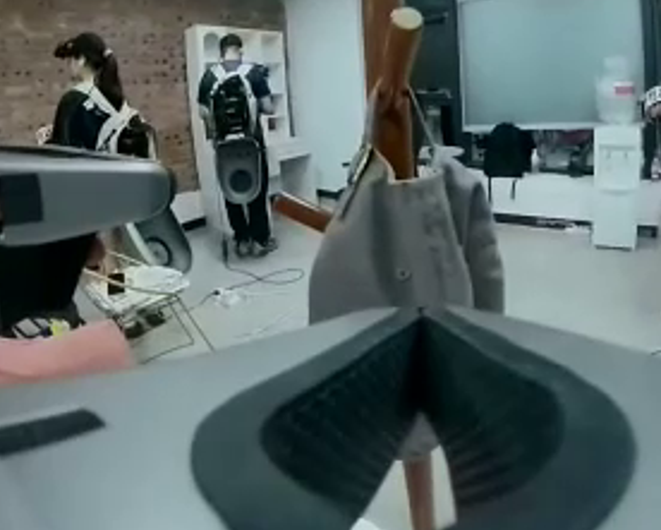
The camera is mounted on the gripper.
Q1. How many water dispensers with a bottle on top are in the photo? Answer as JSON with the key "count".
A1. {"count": 1}

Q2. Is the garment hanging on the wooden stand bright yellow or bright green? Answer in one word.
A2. Grey

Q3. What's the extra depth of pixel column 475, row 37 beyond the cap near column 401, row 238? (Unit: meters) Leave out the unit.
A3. 2.19

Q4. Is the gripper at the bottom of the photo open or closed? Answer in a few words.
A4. It is open.

